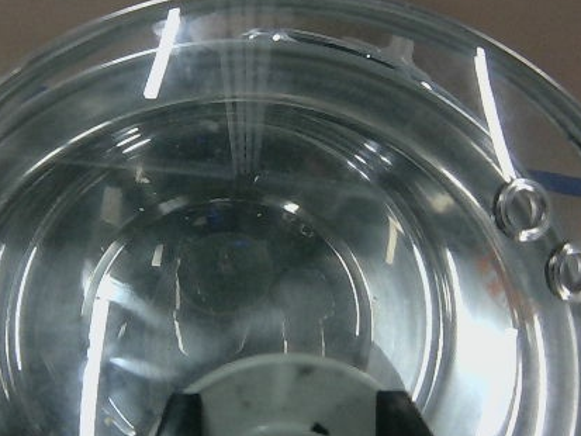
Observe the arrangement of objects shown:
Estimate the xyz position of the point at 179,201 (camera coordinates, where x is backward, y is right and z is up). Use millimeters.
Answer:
(-264, -45, 7)

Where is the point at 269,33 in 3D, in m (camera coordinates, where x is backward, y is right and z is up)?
(-0.203, -0.007, 0.058)

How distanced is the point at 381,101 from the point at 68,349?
0.514 feet

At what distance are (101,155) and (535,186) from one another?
14.2cm

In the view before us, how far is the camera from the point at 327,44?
0.677 ft

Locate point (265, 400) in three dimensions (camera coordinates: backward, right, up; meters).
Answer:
(-0.156, -0.006, -0.043)

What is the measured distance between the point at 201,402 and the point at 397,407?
44 mm

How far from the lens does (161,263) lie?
273mm

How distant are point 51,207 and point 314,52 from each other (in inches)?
4.24

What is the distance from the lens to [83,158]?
216 millimetres

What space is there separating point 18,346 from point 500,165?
18.3 centimetres

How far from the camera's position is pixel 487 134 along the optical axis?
0.697 feet

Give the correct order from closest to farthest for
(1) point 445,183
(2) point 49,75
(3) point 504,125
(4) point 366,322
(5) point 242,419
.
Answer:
(5) point 242,419, (2) point 49,75, (3) point 504,125, (1) point 445,183, (4) point 366,322

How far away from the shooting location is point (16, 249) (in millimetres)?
226

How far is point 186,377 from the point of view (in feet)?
0.94

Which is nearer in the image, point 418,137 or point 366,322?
point 418,137

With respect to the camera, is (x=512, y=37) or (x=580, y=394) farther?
(x=512, y=37)

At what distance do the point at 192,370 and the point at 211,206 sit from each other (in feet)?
0.24

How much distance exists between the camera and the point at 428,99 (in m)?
0.21

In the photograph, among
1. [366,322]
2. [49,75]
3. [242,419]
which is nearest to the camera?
[242,419]

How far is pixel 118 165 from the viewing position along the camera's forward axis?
0.758 feet

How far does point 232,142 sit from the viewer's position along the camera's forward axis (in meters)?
0.24

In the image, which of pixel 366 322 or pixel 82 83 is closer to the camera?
pixel 82 83
